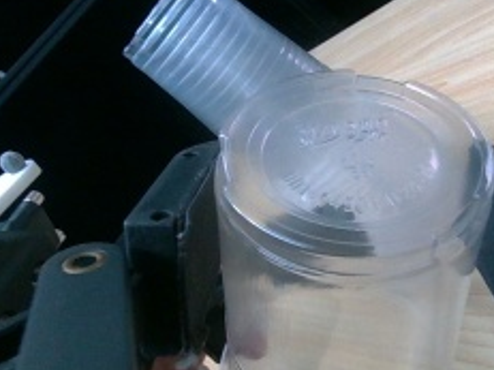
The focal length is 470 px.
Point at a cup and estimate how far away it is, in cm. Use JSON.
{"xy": [356, 163], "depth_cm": 8.6}
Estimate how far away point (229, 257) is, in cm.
8.4
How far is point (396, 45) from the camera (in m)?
0.461
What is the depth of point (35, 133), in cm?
108.4
